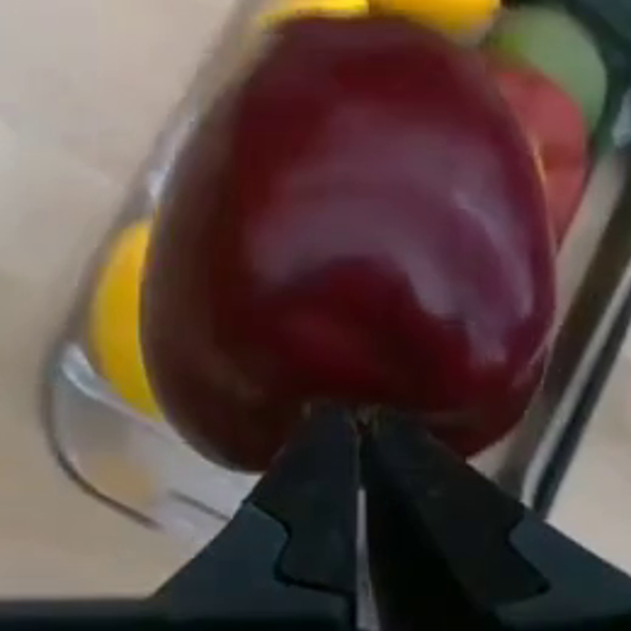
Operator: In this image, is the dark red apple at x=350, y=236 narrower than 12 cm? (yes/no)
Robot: Yes
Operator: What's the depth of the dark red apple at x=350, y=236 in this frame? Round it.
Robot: Approx. 11 cm
